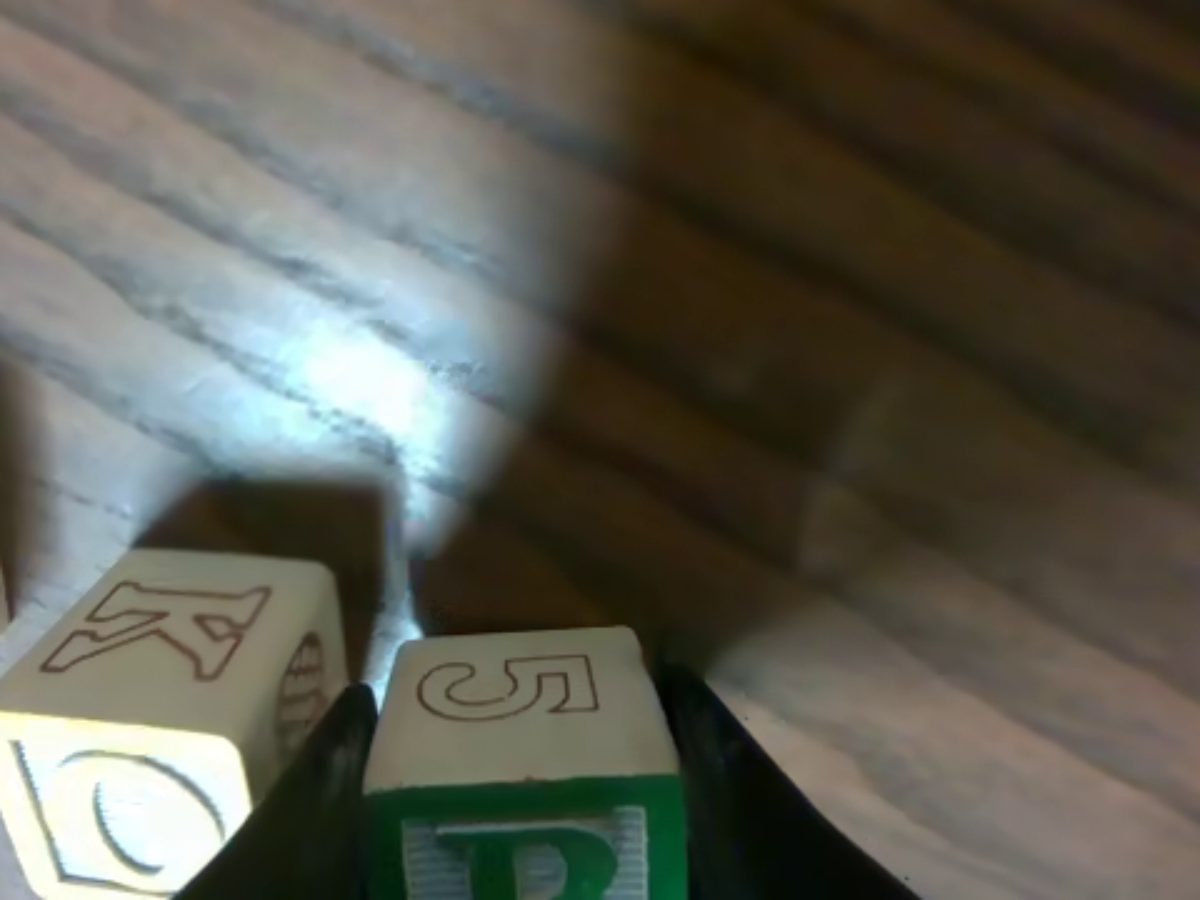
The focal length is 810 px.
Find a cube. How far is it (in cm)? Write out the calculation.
Location: (523, 783)
Edges: (368, 763), (678, 763)
Size in pixels = 678 - 368 = 310 px
Physical size ≈ 2.8 cm
Distance from the camera = focal length × physical size / size in pixels = 810 × 2.8 / 310 = 7.3 cm
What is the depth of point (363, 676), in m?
0.111
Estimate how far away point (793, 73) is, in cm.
7.3
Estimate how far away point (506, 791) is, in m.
0.071
